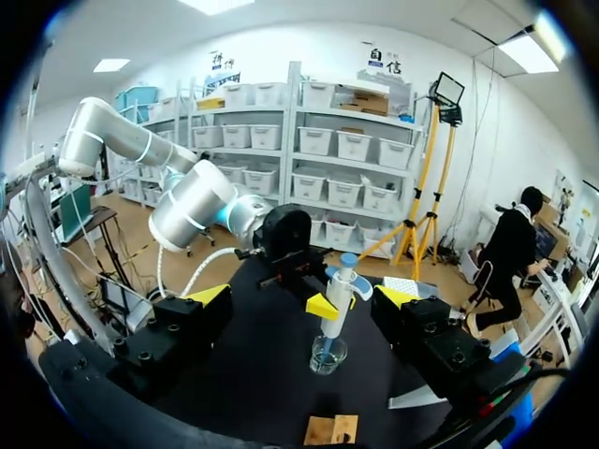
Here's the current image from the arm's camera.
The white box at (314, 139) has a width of 0.25m.
